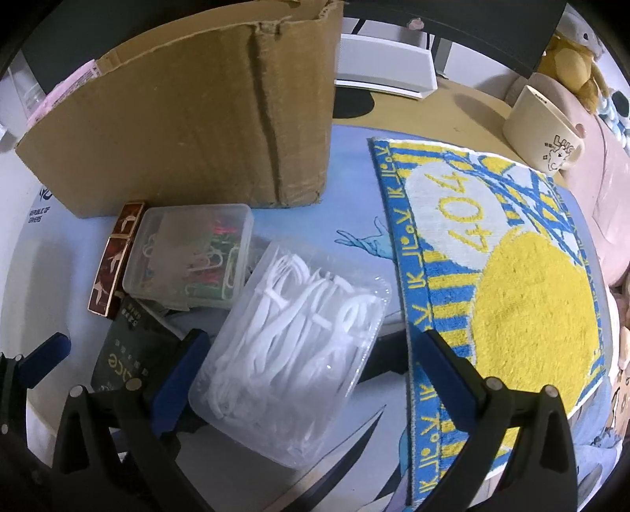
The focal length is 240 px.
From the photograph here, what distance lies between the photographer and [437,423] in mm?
92

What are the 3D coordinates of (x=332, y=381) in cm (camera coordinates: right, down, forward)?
(0.7, 4.5, 8.3)

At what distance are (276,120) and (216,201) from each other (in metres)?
0.065

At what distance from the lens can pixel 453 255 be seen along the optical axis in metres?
0.130

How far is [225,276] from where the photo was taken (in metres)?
0.105

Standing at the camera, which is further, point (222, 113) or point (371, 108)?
point (371, 108)

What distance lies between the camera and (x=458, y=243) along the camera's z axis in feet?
0.437

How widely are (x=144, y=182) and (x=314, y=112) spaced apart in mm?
97

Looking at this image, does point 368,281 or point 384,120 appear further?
point 384,120

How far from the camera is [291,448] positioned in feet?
0.231

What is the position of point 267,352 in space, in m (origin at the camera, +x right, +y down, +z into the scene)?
(-0.018, 0.035, 0.088)

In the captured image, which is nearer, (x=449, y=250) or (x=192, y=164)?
(x=192, y=164)

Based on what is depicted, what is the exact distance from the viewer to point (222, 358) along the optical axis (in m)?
0.086

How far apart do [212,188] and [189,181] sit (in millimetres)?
12

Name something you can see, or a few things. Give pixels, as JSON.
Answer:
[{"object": "cream mug", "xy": [543, 130]}]

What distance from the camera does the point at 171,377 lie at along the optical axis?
6.8cm

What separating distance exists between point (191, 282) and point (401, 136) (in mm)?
191

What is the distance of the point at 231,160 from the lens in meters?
0.095
